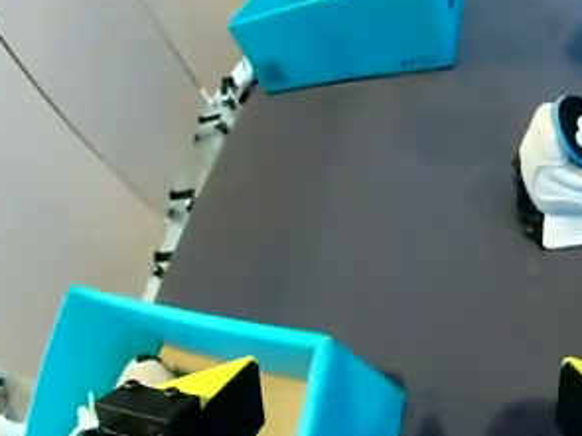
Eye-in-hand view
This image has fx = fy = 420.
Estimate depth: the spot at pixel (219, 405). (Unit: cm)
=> 8.5 centimetres
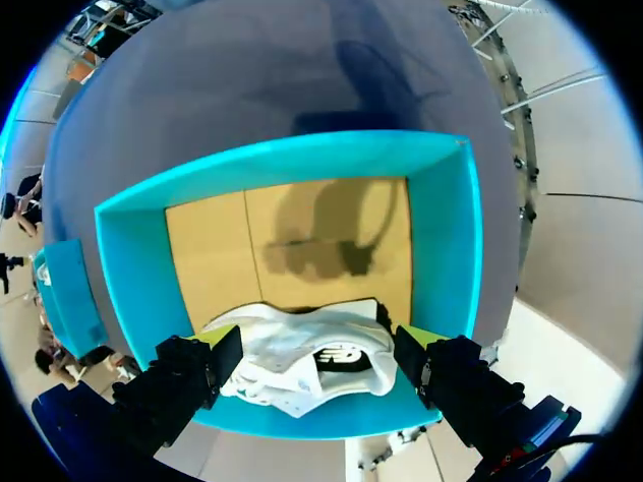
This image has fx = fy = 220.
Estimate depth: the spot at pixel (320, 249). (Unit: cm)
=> 27.5 centimetres
